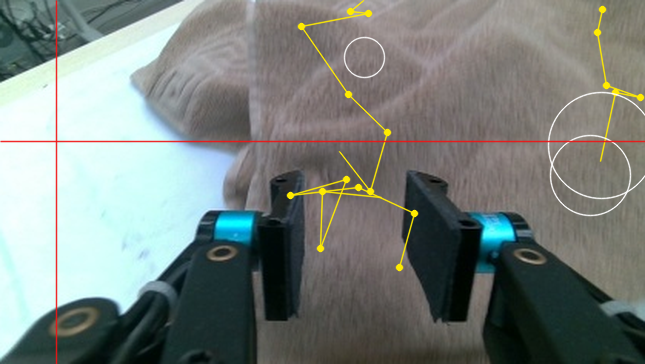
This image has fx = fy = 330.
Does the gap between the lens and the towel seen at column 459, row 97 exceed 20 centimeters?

no

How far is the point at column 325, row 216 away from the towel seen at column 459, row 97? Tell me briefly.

Close to 9.4 centimeters.

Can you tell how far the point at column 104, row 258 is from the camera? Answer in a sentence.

It's 18.3 centimeters away.

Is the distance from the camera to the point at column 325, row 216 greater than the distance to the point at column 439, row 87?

no

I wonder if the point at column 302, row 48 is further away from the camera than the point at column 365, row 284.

yes

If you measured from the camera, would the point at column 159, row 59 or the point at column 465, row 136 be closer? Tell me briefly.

The point at column 465, row 136, it seems.

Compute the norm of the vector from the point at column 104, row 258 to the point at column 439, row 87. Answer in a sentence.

The distance is about 20.4 centimeters.

